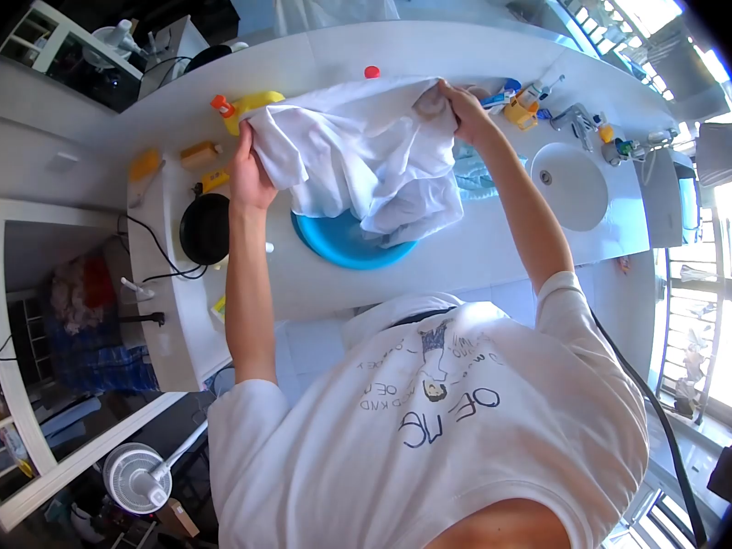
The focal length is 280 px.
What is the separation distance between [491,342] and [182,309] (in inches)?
26.12

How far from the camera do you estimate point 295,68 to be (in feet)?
1.543

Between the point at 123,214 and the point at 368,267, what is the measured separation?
0.748 metres

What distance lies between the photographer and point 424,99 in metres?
0.383

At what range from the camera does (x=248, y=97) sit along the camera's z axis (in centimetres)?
47.3

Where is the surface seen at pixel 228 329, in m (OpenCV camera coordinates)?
(-0.201, 0.080, 0.374)

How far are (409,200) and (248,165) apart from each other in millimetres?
469

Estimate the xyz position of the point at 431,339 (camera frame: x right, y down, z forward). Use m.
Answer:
(0.088, 0.085, 0.362)

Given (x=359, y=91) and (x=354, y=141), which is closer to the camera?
(x=359, y=91)

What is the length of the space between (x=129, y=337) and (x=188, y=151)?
3.965 feet

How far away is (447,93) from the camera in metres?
0.368

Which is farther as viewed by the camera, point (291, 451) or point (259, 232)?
point (259, 232)

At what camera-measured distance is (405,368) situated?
329 millimetres

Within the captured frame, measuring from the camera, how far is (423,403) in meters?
0.260

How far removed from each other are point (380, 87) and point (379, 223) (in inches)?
17.13

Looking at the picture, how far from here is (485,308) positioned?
45.5 centimetres

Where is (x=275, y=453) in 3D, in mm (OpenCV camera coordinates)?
(-90, 180, 232)

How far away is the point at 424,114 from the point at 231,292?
405 mm

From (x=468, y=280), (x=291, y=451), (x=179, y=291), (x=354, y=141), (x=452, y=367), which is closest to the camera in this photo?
(x=291, y=451)

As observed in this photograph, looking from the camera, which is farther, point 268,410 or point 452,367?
point 452,367

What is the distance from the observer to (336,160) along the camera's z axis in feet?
1.341

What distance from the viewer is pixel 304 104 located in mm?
318

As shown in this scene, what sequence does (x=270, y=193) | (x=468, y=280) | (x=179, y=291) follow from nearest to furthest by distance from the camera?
(x=270, y=193) < (x=179, y=291) < (x=468, y=280)
